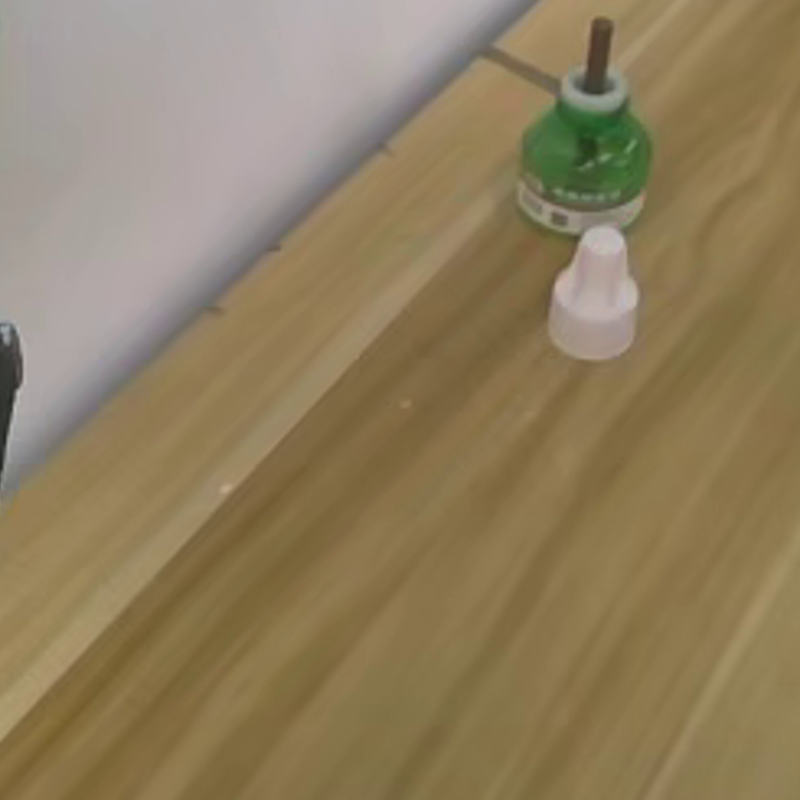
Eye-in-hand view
Is the small white cap @ 592,302 narrow enough to go between the gripper's fingers at their full opening of 5 cm? (yes/no)
Yes.

Tell me which way the small white cap @ 592,302 should move sideways to be centred in the frame.
left

